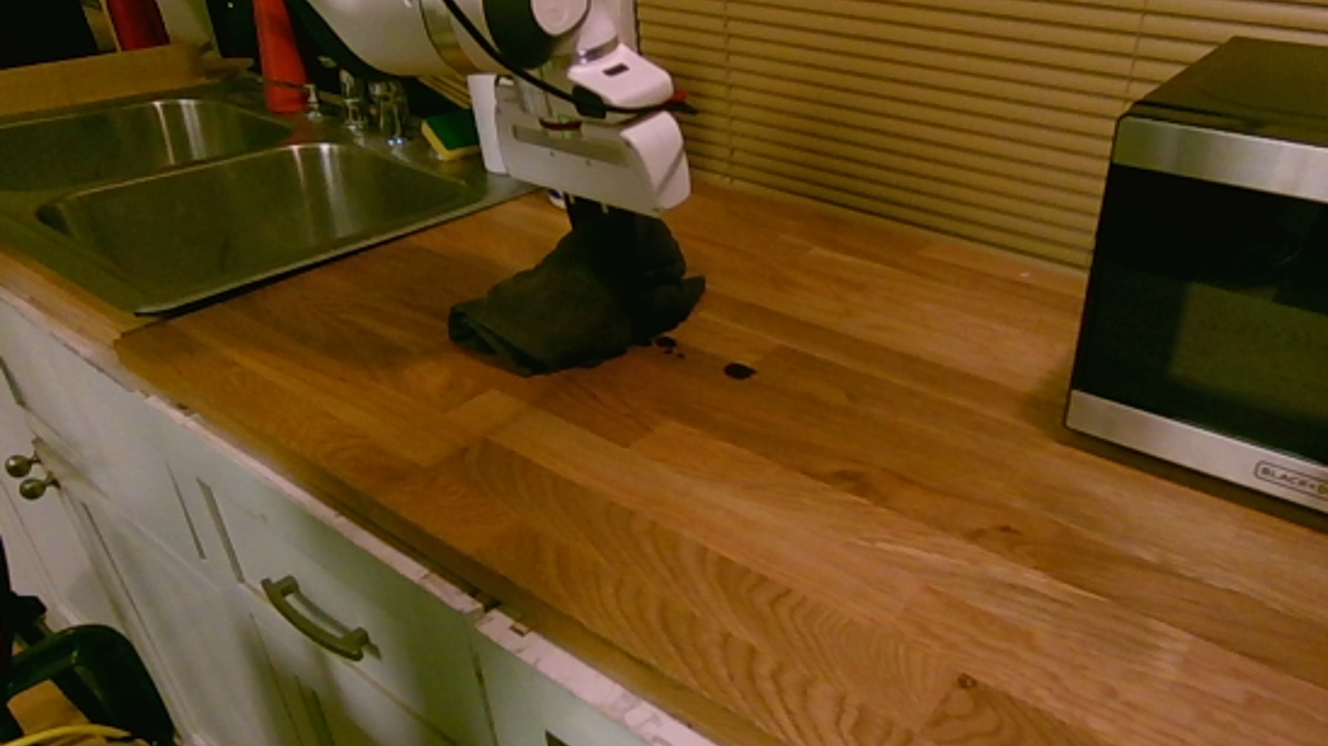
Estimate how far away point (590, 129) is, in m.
0.722
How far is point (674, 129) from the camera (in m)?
0.725
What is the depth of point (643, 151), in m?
0.706
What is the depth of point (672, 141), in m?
0.723
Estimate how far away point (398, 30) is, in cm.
61.7
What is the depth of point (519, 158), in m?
0.821
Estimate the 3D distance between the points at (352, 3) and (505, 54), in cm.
10.4
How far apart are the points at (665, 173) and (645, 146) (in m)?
0.026
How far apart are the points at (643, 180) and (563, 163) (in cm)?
9.7
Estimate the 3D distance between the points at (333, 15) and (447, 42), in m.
0.079
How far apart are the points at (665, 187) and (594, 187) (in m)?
0.078
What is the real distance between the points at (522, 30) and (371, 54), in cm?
11.2
